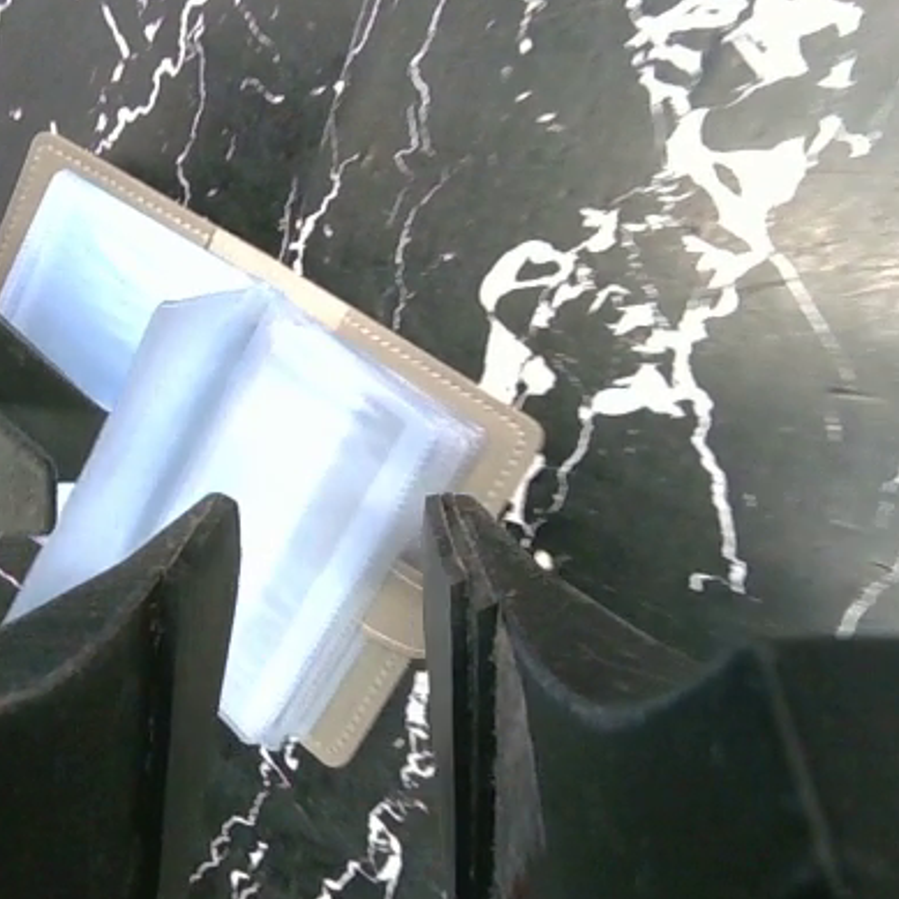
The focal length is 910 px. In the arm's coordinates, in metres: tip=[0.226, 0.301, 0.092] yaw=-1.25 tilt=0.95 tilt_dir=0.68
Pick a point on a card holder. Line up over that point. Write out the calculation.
Card holder: pixel (264, 426)
Spot straight below the gripper: (457, 478)
Offset right in the image ≈ -0.050 m
Offset up in the image ≈ 0.011 m
Image right, in the arm's axes = (cos(yaw), sin(yaw)) = (cos(-1.25), sin(-1.25)) = (0.315, -0.949)
Image up, in the arm's axes = (-sin(yaw), cos(yaw)) = (0.949, 0.315)
Move = offset right × image right + offset up × image up = -0.050 × (0.315, -0.949) + 0.011 × (0.949, 0.315) = (-0.005, 0.051) m
New position = tip + move = (0.226, 0.301) + (-0.005, 0.051) = (0.221, 0.352) m
Distance to move = √((-0.005)² + 0.051²) = 0.051 m
Lined up to begin with (within 0.02 m)? 0.051 ≥ 0.02, so no
